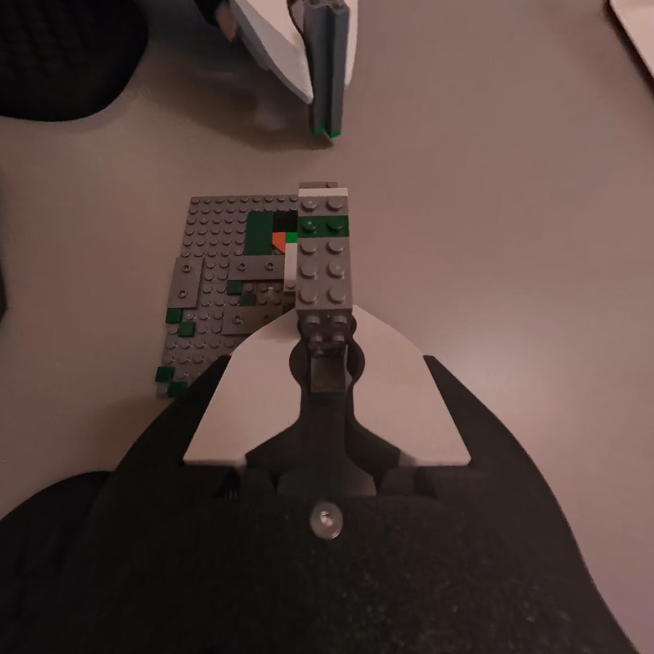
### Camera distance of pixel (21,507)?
Estimated at 12.5 centimetres.

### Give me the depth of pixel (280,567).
Close to 4.4 centimetres.

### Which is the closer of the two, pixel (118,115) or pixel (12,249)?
The nearer one is pixel (12,249).

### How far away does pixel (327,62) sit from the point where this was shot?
Close to 14.7 centimetres.

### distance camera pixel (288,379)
Maybe 8.5 centimetres.

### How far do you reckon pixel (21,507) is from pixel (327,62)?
Approximately 26.5 centimetres.

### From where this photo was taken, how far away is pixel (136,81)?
The depth is 21.3 centimetres.

